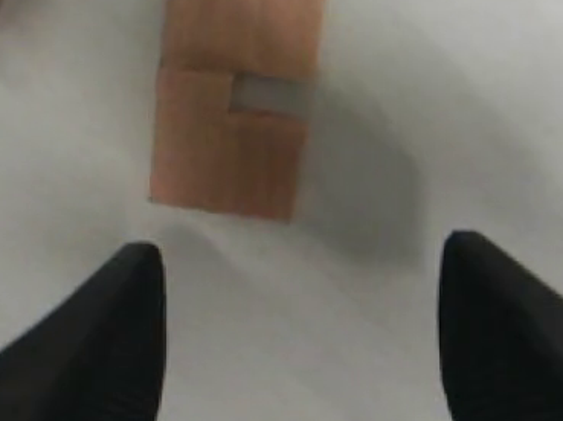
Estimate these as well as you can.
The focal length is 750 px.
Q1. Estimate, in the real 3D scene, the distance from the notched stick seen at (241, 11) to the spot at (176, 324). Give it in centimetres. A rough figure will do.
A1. Looks like 6 cm.

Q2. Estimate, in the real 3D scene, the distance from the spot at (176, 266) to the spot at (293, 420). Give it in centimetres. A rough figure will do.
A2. Looks like 4 cm.

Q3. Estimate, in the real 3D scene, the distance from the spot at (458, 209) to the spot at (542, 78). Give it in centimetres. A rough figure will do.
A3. Looks like 3 cm.

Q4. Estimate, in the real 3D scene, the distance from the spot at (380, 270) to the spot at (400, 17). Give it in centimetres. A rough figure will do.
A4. Looks like 5 cm.

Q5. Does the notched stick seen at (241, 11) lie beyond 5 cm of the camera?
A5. Yes.

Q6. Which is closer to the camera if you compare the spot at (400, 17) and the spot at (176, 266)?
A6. The spot at (400, 17).

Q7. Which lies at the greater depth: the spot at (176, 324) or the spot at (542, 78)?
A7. the spot at (176, 324)

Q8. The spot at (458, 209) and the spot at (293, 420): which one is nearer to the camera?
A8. It's the spot at (458, 209).

